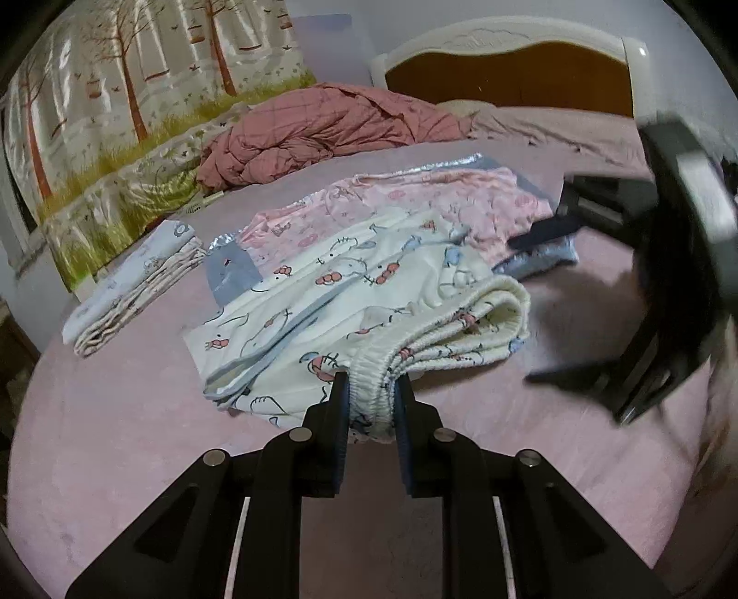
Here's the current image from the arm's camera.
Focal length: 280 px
- Distance (the spot at (x=534, y=182), the cartoon-print pants near (x=370, y=296)): 38 centimeters
- lens-to-cartoon-print pants near (x=370, y=296) distance: 20 centimeters
- the spot at (x=212, y=416) camera range: 19 centimeters
- the spot at (x=166, y=486) z distance from camera: 14 centimeters
- camera range to the spot at (x=382, y=494): 12 centimeters
- far object the spot at (x=529, y=385) vs the spot at (x=261, y=381): the spot at (x=261, y=381)
- viewer distance to the spot at (x=133, y=292): 37 centimeters
- the spot at (x=529, y=385) → the spot at (x=133, y=292) length: 55 centimeters
